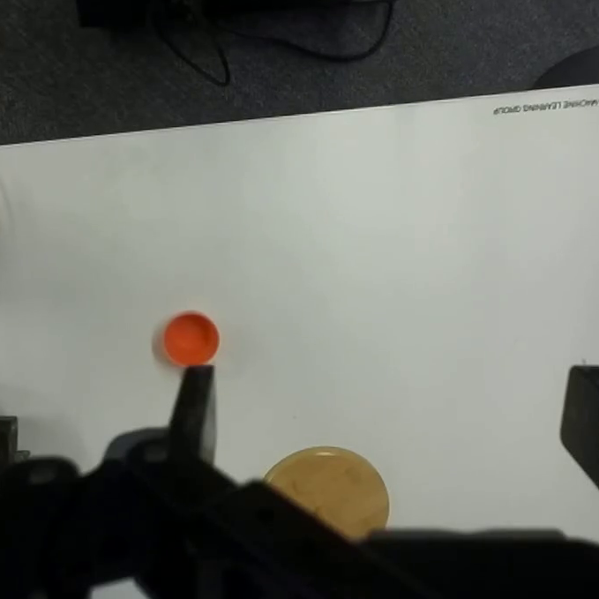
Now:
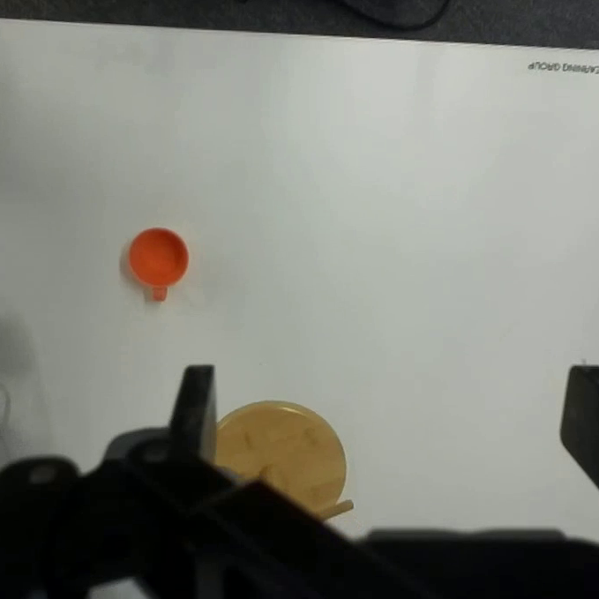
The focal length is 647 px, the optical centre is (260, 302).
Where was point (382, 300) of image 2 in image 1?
[397, 339]
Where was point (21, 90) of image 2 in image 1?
[38, 208]
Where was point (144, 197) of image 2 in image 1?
[166, 285]
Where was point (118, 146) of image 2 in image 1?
[136, 243]
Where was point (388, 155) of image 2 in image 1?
[382, 210]
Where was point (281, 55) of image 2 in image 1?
[273, 138]
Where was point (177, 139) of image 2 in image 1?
[189, 228]
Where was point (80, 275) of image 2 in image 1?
[118, 366]
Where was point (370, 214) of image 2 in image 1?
[374, 265]
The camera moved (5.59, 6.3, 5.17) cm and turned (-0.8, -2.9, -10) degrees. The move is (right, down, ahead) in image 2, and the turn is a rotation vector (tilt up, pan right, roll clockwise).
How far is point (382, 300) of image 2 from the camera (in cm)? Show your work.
In image 1: (397, 339)
Lens distortion: small
With the camera's turn undone = (397, 339) rotated by (0.8, 2.9, 10) degrees = (423, 357)
Parallax in y = 357 - 300 = 57 px
Pixels from centre = 357 - 302 = 55 px
Depth = (focal length * move down - pixels from centre * move ahead) / parallax = (647 * 6.3 - 55 * 5.17) / 57 = (4076.1 - 284.35) / 57 = 3791.75 / 57 = 66.5 cm
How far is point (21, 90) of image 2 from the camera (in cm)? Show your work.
In image 1: (38, 208)
Lens distortion: small
With the camera's turn undone = (38, 208) rotated by (0.8, 2.9, 10) degrees = (93, 166)
Parallax in y = 166 - 90 = 76 px
Pixels from centre = 166 - 302 = -136 px
Depth = (focal length * move down - pixels from centre * move ahead) / parallax = (647 * 6.3 - (-136) * 5.17) / 76 = (4076.1 - (-703.12)) / 76 = 4779.22 / 76 = 62.9 cm
